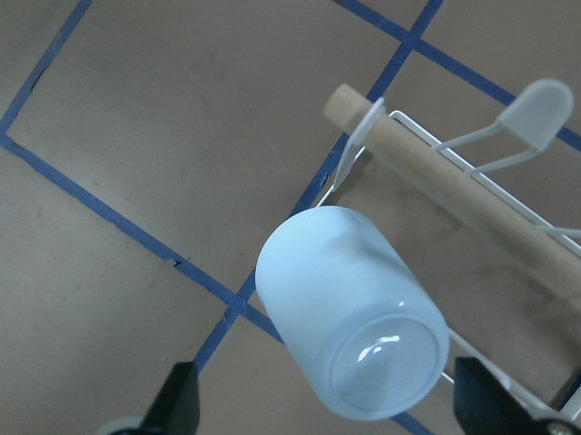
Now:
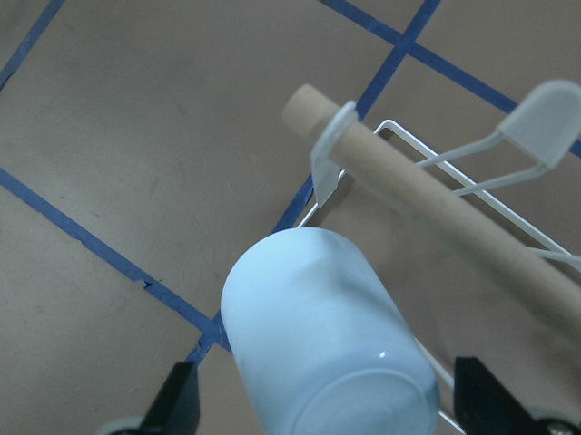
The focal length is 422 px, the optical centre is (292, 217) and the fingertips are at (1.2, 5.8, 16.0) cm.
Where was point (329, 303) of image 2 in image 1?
[356, 265]
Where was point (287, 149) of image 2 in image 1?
[303, 137]
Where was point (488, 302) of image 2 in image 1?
[485, 274]
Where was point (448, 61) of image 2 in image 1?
[451, 56]
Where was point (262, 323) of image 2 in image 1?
[299, 284]
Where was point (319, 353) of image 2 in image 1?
[350, 305]
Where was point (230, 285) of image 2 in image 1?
[265, 256]
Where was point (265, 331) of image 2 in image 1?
[302, 291]
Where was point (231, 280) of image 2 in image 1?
[266, 252]
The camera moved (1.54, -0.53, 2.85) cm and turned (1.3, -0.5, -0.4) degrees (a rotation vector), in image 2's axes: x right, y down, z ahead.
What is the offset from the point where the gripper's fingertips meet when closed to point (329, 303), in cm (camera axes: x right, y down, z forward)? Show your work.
Same point in image 1: (356, 265)
Lens distortion: small
Corrected for the turn = (356, 265) rotated by (-1.3, 0.5, 0.4) degrees = (360, 275)
Shift in x = 360 - 329 = 31 px
Pixels from centre = 360 - 292 = 68 px
Depth = (focal length * move right - pixels from centre * move ahead) / shift = (422 * 1.54 - 68 * 2.85) / 31 = (649.88 - 193.8) / 31 = 456.08 / 31 = 14.7 cm
Right of the camera = (x - centre x) * depth / focal length = (329 - 292) * 14.7 / 422 = 1.3 cm
Down from the camera = (y - centre y) * depth / focal length = (303 - 217) * 14.7 / 422 = 3.0 cm
Offset = (right, down, depth) - fingertips = (1.3, 3.0, 14.7) - (1.2, 5.8, 16.0) = (0.1, -2.8, -1.3) cm
Between the fingers? no
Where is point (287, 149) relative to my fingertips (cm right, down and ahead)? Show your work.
Same point in image 1: (303, 137)
Lens distortion: small
Corrected for the turn = (303, 137) rotated by (-1.3, 0.5, 0.4) degrees = (307, 147)
Shift in x = 307 - 287 = 20 px
Pixels from centre = 307 - 292 = 15 px
Depth = (focal length * move right - pixels from centre * move ahead) / shift = (422 * 1.54 - 15 * 2.85) / 20 = (649.88 - 42.75) / 20 = 607.13 / 20 = 30.4 cm
Right of the camera = (x - centre x) * depth / focal length = (287 - 292) * 30.4 / 422 = -0.4 cm
Down from the camera = (y - centre y) * depth / focal length = (149 - 217) * 30.4 / 422 = -4.9 cm
Offset = (right, down, depth) - fingertips = (-0.4, -4.9, 30.4) - (1.2, 5.8, 16.0) = (-1.6, -10.7, 14.4) cm
Between the fingers? no
